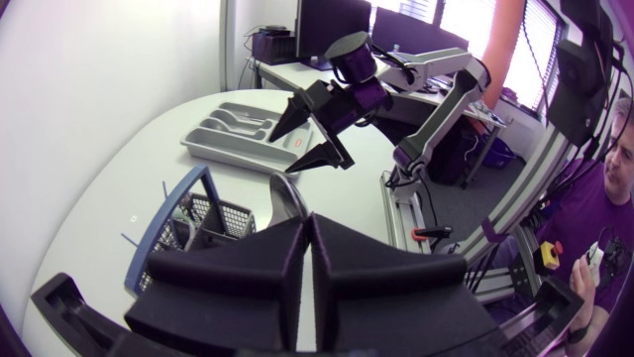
1. Need depth of the spot at (193, 64) from the camera. Tell me briefly.
Roughly 39.3 inches from the viewpoint.
2. Please report the distance between the lens and the spot at (441, 115). Tell me briefly.
Roughly 17.7 inches.
3. Depth-wise, the spot at (335, 29) or the spot at (325, 168): which comes first? Answer in a sentence.
It looks like the spot at (325, 168) is nearer.
4. Compute the depth of the spot at (149, 100) in camera coordinates. Tell me briefly.
Somewhere near 28.7 inches.
